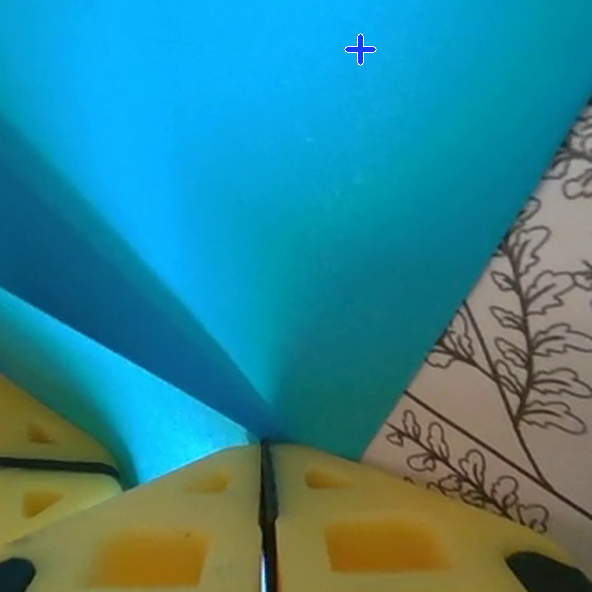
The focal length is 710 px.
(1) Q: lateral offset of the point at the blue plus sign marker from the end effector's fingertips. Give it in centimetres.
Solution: For the point at the blue plus sign marker: 0.8 cm right.
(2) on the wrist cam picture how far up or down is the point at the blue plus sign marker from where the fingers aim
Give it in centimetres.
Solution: Should be 5.7 cm up.
